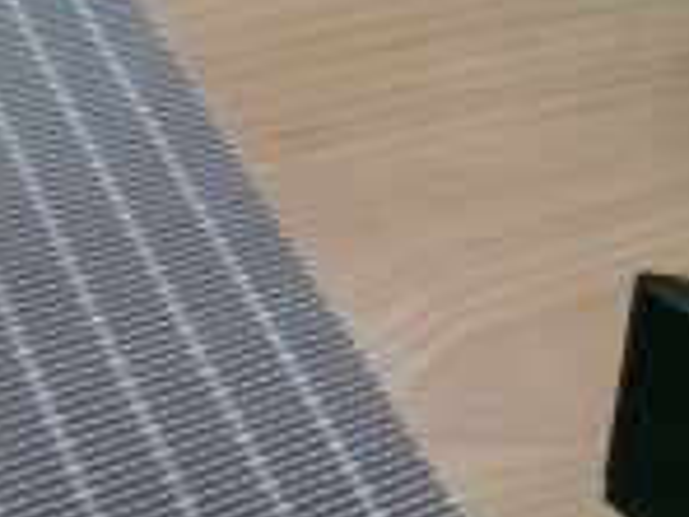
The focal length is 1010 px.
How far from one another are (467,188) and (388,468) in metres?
0.063

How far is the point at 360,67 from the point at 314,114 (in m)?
0.019

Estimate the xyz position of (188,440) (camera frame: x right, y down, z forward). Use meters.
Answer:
(-0.023, 0.026, 0.144)

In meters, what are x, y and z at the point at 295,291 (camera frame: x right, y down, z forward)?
(-0.009, 0.005, 0.167)

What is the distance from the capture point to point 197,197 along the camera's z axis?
0.172 metres

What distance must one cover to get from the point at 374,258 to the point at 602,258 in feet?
0.147

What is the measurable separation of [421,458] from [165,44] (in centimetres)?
9.3

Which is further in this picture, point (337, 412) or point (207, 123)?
point (207, 123)

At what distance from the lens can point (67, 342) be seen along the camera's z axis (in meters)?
0.147

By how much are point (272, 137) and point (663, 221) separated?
7.7cm

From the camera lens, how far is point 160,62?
189 mm

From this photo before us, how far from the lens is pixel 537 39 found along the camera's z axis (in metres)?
0.231

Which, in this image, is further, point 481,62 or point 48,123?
point 481,62

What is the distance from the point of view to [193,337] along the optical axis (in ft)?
0.508

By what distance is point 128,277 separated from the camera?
15.7 centimetres

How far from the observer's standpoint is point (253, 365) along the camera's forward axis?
0.510 feet

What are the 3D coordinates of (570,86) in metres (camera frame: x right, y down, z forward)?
(0.046, -0.036, 0.225)

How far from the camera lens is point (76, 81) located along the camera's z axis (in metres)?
0.179

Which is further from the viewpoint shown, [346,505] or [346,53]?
[346,53]

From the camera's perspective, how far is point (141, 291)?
0.514 ft

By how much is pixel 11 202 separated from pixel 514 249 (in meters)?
0.089

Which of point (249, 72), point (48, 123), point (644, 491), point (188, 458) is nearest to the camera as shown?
point (644, 491)

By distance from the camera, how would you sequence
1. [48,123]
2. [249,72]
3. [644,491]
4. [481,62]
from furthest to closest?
1. [481,62]
2. [249,72]
3. [48,123]
4. [644,491]
